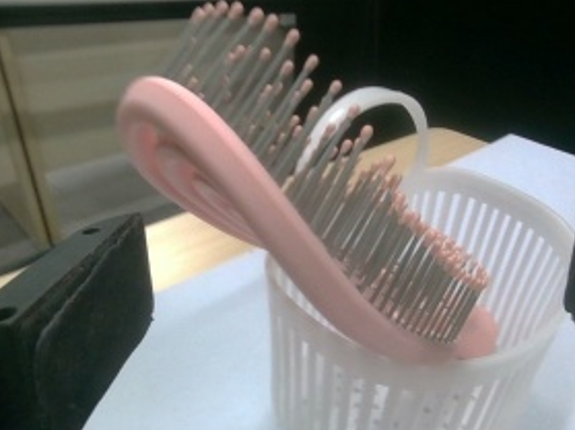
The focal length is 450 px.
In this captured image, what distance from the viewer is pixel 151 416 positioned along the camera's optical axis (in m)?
0.208

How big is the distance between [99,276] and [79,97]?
135.2 centimetres

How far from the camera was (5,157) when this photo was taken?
119.5 centimetres

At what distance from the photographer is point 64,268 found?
0.231ft

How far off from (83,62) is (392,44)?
36.09 inches

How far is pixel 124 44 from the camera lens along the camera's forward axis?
1.276m

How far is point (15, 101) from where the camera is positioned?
116.0 cm

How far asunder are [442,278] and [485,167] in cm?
37.9

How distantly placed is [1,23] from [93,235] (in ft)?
2.857

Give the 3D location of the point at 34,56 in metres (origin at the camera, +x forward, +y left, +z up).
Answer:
(1.147, 0.636, 0.401)

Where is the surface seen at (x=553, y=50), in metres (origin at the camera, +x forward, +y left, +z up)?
(0.985, -0.617, 0.383)

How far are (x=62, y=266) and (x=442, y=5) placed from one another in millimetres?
1424

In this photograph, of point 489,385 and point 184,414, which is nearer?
point 489,385

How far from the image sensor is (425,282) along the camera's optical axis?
0.111 meters

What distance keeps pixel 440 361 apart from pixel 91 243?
0.095 metres

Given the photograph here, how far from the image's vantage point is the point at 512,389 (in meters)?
0.147

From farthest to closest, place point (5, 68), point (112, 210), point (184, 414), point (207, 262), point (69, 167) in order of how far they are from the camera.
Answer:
point (112, 210)
point (69, 167)
point (5, 68)
point (207, 262)
point (184, 414)

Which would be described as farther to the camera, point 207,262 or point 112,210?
point 112,210

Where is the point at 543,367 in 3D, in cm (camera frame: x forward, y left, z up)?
(23.8, -14.0, -8.3)

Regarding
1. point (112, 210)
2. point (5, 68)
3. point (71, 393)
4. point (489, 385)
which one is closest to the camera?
point (71, 393)

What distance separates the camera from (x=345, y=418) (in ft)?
0.504

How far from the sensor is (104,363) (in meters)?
0.076

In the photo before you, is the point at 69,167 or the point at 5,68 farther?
the point at 69,167
